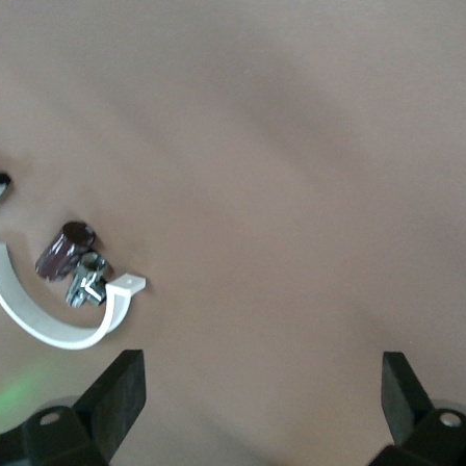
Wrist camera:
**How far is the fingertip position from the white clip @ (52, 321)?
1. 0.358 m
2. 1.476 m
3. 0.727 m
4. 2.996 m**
1.

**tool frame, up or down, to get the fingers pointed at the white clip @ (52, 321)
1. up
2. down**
2.

